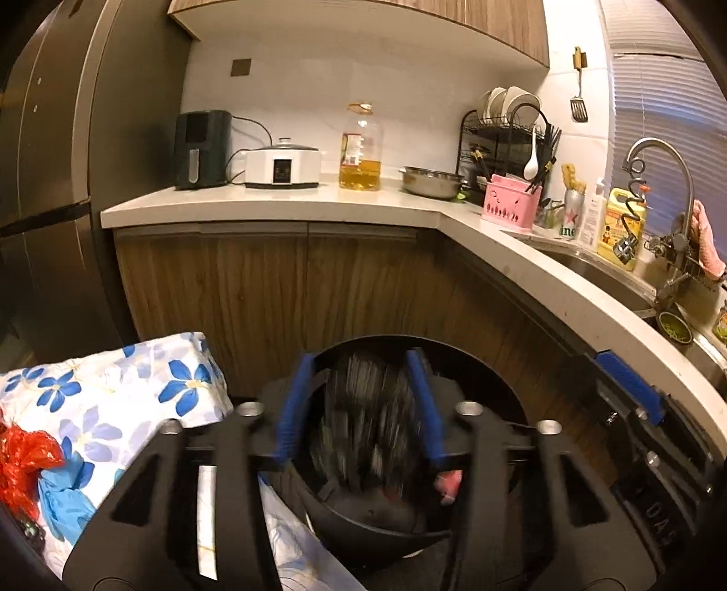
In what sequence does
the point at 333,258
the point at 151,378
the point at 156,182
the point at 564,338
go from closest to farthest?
the point at 151,378, the point at 564,338, the point at 333,258, the point at 156,182

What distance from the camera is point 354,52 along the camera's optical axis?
0.89m

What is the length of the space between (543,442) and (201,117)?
44.65 inches

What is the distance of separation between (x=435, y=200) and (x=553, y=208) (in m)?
0.47

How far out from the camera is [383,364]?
12.23 inches

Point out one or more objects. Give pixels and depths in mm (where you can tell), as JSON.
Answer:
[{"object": "L-shaped counter", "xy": [273, 204], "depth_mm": 619}, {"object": "blue glove", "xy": [59, 499]}, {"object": "crumpled black plastic bag", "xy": [368, 431]}, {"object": "blue-flowered cloth", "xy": [112, 390]}, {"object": "black bin", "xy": [373, 541]}]

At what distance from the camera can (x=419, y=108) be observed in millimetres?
1055

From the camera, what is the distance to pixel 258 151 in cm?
78.0

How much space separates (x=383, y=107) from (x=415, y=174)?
1.236ft

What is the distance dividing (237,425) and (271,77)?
1300 millimetres

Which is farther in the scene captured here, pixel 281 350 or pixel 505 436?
pixel 281 350

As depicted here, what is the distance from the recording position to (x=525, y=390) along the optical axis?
38.9cm

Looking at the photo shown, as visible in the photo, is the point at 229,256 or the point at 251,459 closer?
the point at 251,459

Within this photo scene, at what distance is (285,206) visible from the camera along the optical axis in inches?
24.65

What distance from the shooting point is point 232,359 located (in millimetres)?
811

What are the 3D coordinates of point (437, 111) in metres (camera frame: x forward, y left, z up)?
(1.068, -0.362, 0.831)

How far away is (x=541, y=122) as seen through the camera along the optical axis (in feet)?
2.58

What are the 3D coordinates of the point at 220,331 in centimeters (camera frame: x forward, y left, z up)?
(75.8, 42.4, -12.9)
